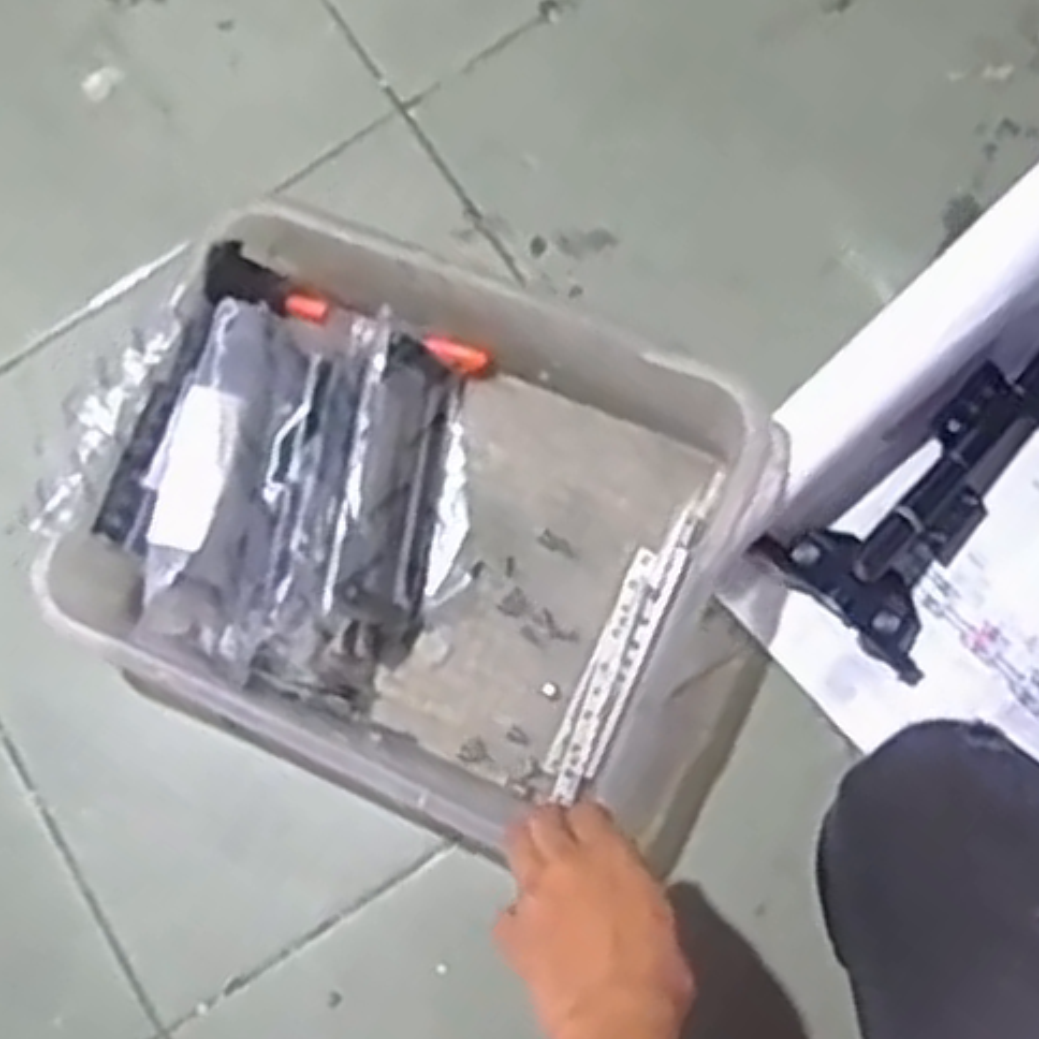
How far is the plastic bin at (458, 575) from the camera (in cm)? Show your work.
Endpoints: (117, 392), (755, 695)
True span ≈ 38.2 cm
Span in the image = √((755 − 117)² + (695 − 392)²) = 706 px
Focal length ≈ 1480 px
Distance = focal length × true span / span in the image = 1480 × 38.2 / 706 = 80.1 cm
